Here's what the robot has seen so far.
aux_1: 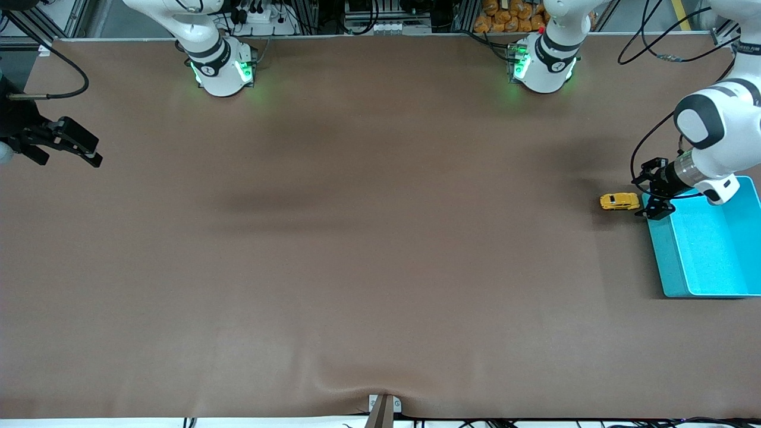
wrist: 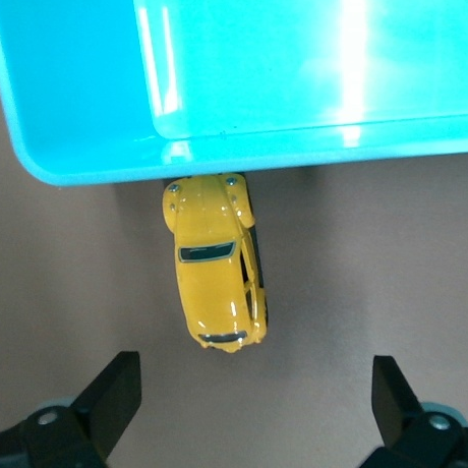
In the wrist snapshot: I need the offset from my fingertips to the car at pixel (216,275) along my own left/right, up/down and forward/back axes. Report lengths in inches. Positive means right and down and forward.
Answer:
(-0.9, -1.3, 1.8)
